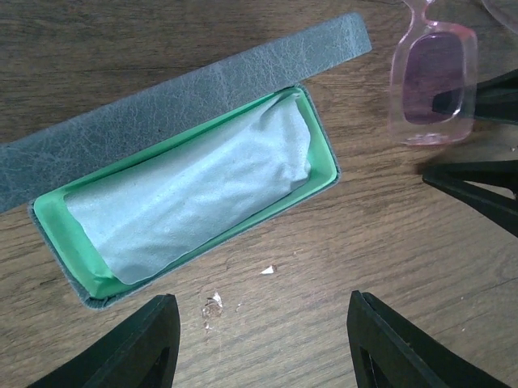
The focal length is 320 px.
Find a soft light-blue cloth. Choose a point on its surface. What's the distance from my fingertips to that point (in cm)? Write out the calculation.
Where the fingertips would meet: pixel (264, 312), depth: about 9.5 cm
Soft light-blue cloth: pixel (151, 212), depth: about 17.7 cm
Forward = object depth - fingertip depth = 17.7 - 9.5 = 8.2 cm
Right of the fingertips: about -6.2 cm
Down from the fingertips: about -2.6 cm
Distance = sqrt(forward^2 + right^2 + down^2) = sqrt(8.2^2 + (-6.2)^2 + (-2.6)^2) = 10.6 cm
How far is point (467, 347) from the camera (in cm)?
26.6
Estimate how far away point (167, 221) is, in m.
0.181
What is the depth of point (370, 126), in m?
0.223
